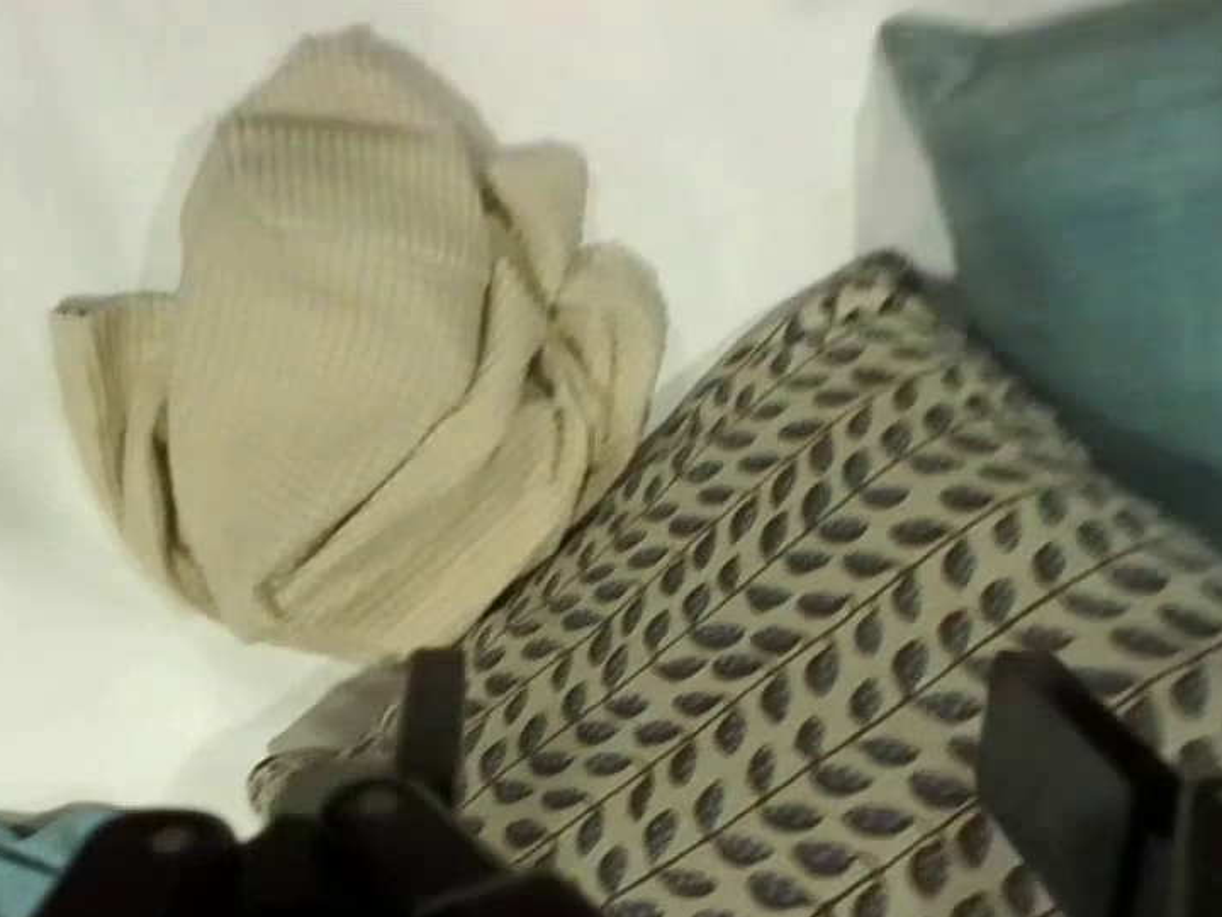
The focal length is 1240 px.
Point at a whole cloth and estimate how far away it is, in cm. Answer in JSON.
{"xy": [341, 381], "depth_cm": 58.2}
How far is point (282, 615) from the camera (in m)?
0.627
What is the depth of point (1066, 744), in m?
0.140
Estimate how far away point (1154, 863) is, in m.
0.122
